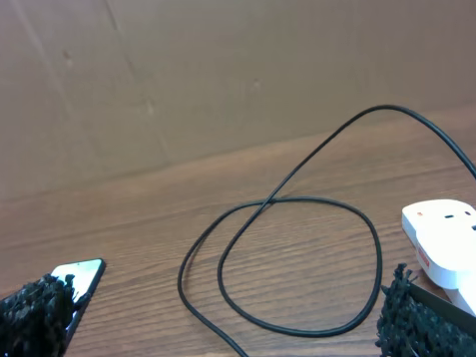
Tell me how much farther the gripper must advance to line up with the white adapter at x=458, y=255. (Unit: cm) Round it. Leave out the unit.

13

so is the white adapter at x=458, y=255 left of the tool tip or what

No

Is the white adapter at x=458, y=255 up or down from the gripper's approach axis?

down

